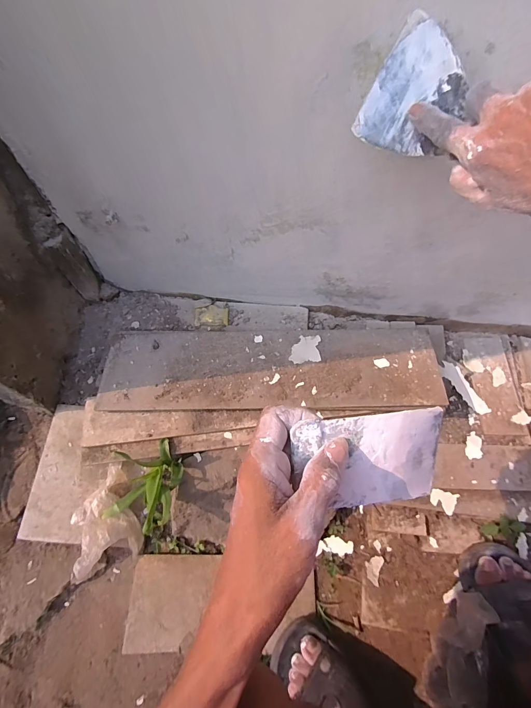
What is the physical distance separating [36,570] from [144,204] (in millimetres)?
633

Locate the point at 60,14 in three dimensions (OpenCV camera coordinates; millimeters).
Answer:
(-196, -326, 320)

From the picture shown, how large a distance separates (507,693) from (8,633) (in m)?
0.75

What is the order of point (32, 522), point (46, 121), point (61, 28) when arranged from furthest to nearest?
point (32, 522) > point (46, 121) > point (61, 28)

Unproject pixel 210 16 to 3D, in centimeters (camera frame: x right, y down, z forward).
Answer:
(-5.4, -32.8, 32.4)

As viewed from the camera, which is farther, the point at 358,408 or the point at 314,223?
the point at 358,408

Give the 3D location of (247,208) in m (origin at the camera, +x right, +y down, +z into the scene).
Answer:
(-0.027, -0.219, 0.500)

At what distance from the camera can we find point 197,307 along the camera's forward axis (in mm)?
678

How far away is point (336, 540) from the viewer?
0.58m

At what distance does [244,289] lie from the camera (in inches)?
26.12

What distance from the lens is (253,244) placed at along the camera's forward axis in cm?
55.1

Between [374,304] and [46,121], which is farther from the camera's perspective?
[374,304]

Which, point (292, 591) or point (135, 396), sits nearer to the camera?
point (292, 591)

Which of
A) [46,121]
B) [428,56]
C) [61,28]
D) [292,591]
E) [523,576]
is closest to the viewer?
[292,591]

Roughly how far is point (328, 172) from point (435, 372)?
1.224 ft

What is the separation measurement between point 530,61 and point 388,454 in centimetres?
39.0

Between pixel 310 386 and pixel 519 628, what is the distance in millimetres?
436

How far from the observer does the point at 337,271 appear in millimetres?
588

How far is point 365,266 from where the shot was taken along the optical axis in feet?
1.86

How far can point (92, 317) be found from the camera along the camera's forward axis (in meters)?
0.69

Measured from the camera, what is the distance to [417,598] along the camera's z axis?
0.54 meters

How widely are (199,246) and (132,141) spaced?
17.6cm

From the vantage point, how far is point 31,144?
441 mm
